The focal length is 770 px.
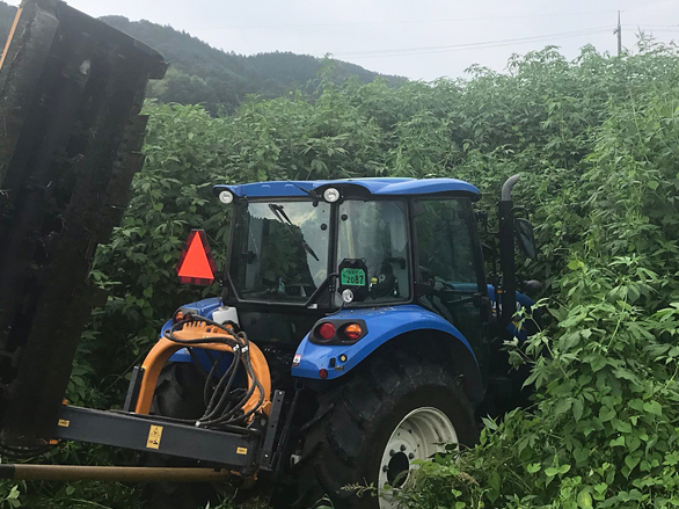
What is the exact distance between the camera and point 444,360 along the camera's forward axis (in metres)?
4.34

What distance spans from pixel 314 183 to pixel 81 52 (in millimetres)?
1508

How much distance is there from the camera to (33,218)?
3160 millimetres

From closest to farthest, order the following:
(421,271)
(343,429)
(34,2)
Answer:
1. (34,2)
2. (343,429)
3. (421,271)

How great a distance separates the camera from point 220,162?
6.57 metres

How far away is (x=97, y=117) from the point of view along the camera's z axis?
10.6 feet

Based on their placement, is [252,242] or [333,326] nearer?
[333,326]

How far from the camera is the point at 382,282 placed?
4280 mm

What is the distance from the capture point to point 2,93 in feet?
9.70

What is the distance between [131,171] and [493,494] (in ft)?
6.98

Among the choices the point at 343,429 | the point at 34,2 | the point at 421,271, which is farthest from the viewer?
the point at 421,271

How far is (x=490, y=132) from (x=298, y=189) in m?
4.07

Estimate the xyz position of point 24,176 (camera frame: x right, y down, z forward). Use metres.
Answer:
(-1.21, -0.30, 3.13)

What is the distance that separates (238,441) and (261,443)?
13 cm

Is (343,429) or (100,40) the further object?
(343,429)

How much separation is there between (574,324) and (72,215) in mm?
2200

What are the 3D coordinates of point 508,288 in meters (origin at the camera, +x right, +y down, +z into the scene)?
(1.07, 0.21, 4.79)

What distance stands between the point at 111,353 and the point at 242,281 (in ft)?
5.45

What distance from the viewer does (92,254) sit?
128 inches

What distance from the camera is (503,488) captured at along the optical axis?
353 cm

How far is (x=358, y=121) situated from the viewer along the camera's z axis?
7.73 meters

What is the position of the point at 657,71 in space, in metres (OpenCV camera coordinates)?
(3.16, -1.82, 7.41)

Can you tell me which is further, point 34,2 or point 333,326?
point 333,326
